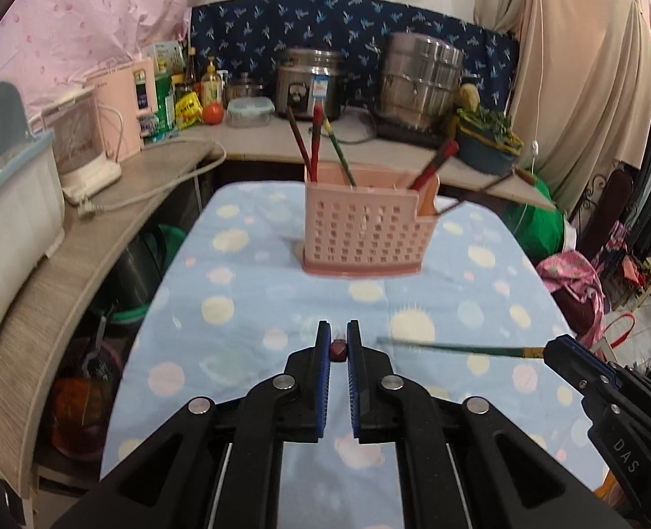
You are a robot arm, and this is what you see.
Measured from the camera, the farther of the spot at pixel 178,361 and the counter at 257,144 is the counter at 257,144.
Measured from the camera, the farther of the vegetable bowl at 488,149 and the pink perforated utensil holder at 364,230 is the vegetable bowl.
Measured from the camera, the farther of the rice cooker at 308,82 and the long green rod at 454,347 is the rice cooker.
Measured from the camera, the farther of the spot at pixel 223,168 and the spot at pixel 115,295 is the spot at pixel 223,168.
Measured from the camera, the farther of the spot at pixel 318,279 and the steel steamer pot at 421,85 is the steel steamer pot at 421,85.
Measured from the camera, the farther of the spot at pixel 226,251 and the spot at pixel 136,287 is the spot at pixel 136,287.
In camera coordinates, the spot at pixel 538,178 has a depth of 1067 mm.
Taking depth into account, the pink perforated utensil holder at 364,230 and the long green rod at 454,347 are 196 mm apart.
